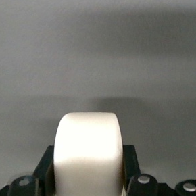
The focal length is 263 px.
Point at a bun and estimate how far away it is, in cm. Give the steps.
Position in the image: (87, 164)
Edges: (53, 167), (122, 164)
Span in the image = sqrt((122 - 53)^2 + (167 - 164)^2) = 69 px
Real span ≈ 3.6 cm
Depth = focal length * real span / span in the image = 263 * 3.6 / 69 = 13.7 cm
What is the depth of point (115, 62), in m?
0.192
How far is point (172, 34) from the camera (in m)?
0.182
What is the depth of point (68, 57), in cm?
19.2
